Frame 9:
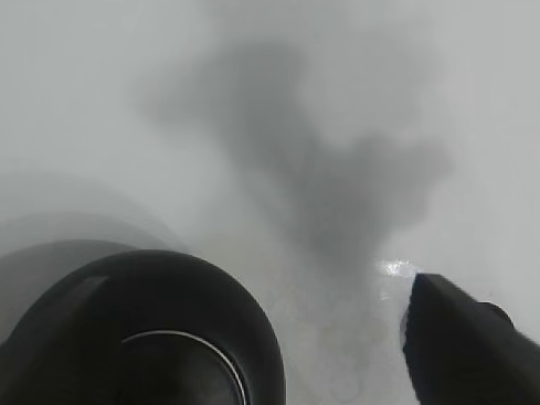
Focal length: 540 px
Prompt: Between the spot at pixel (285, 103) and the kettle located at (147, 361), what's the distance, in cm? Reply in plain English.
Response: My estimate is 19.8 cm.

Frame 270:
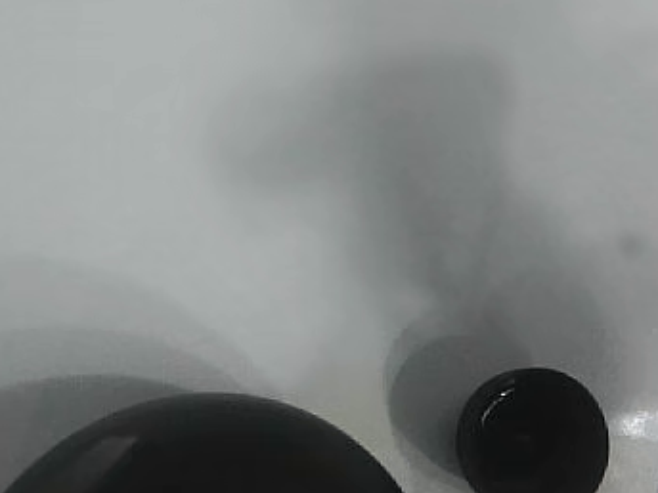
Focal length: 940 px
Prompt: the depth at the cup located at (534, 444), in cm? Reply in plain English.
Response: I'd say 34.3 cm.

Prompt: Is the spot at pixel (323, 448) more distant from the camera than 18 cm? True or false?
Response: true

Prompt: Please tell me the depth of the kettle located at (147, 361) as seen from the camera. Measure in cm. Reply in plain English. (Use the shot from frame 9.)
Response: I'd say 24.2 cm.

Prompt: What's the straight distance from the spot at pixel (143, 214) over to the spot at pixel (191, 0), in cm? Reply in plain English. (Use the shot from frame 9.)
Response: ~14.4 cm

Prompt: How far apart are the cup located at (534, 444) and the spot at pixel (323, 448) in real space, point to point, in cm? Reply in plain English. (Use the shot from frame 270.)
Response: 10.1 cm

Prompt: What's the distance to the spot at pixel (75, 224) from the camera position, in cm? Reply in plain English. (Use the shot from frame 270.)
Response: Approximately 33.9 cm.

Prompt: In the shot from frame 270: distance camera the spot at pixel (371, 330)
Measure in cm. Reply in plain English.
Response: 35.6 cm, roughly.

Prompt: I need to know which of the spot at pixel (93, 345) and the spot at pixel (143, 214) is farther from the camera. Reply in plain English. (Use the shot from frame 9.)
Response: The spot at pixel (143, 214), by depth.

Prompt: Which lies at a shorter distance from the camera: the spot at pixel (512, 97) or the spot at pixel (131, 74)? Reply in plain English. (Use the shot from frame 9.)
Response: The spot at pixel (131, 74) is nearer.

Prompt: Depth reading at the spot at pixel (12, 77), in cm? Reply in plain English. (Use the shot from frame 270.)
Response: Around 34.0 cm.

